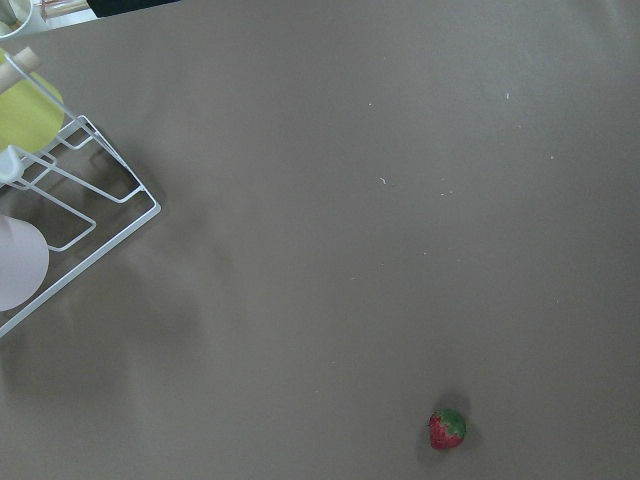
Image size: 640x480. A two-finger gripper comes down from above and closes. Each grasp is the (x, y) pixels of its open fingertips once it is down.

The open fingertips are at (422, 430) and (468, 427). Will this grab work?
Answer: Yes

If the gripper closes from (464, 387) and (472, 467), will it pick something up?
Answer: No

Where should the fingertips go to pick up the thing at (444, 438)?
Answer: [[429, 459], [459, 400]]

